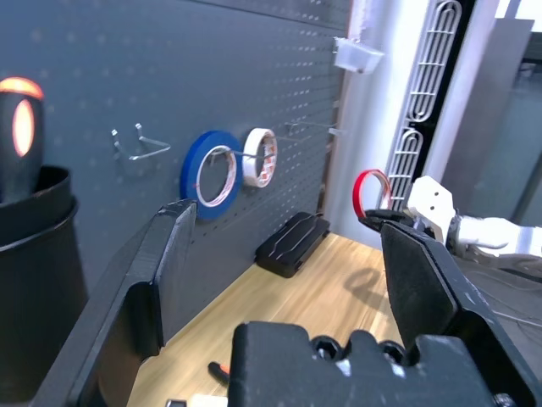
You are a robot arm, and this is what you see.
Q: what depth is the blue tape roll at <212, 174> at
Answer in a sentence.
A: The z-distance from the camera to the blue tape roll at <212, 174> is 0.422 m.
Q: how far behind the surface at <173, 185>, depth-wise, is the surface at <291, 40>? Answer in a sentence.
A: The range offset of the surface at <291, 40> beyond the surface at <173, 185> is 0.152 m.
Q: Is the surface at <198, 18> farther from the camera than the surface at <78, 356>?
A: Yes
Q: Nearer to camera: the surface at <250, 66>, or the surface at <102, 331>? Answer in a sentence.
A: Of the surface at <250, 66> and the surface at <102, 331>, the one in front from the camera's view is the surface at <102, 331>.
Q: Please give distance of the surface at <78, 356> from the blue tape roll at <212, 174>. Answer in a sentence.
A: Measured in 3D, the distance from the surface at <78, 356> to the blue tape roll at <212, 174> is 0.370 m.
